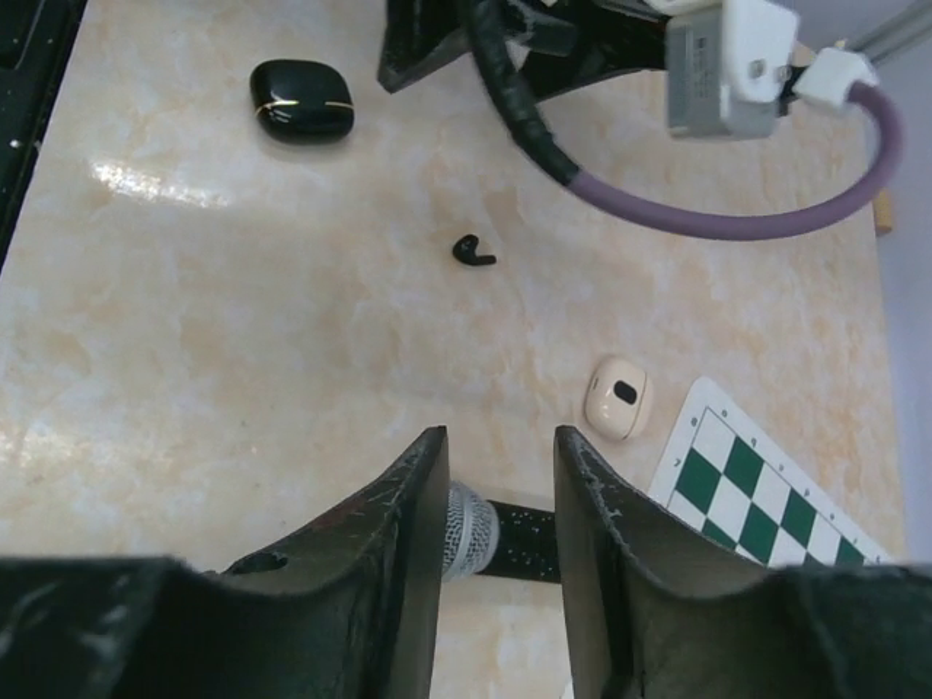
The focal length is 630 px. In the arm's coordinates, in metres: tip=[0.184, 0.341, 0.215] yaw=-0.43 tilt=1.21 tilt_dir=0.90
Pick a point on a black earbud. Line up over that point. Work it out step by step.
Black earbud: pixel (465, 248)
Going straight down, the gripper lands at: (285, 485)
Error right in the image ≈ 0.088 m
Error up in the image ≈ 0.145 m
Image right, in the arm's axes = (cos(yaw), sin(yaw)) = (cos(-0.43), sin(-0.43)) = (0.909, -0.417)
Image up, in the arm's axes = (-sin(yaw), cos(yaw)) = (0.417, 0.909)
Move = error right · image right + error up · image up = 0.088 · (0.909, -0.417) + 0.145 · (0.417, 0.909) = (0.140, 0.095) m
Target = tip + move = (0.184, 0.341) + (0.140, 0.095) = (0.324, 0.436) m
Distance to move = √(0.140² + 0.095²) = 0.169 m
Lined up to begin with (within 0.02 m)? 0.169 ≥ 0.02, so no
